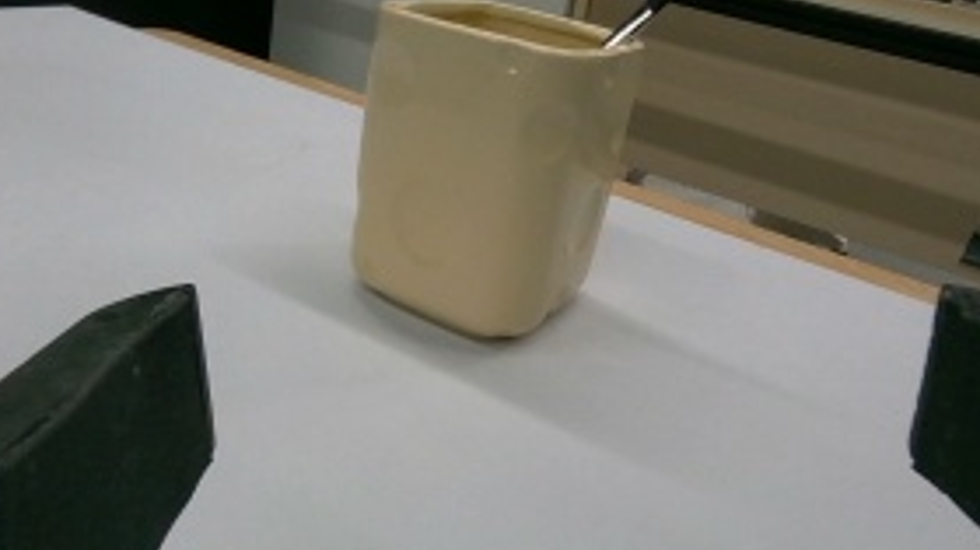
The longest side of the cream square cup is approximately 13.2 cm.
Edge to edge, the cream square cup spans 9.3 cm.
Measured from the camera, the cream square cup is 24.0 cm away.
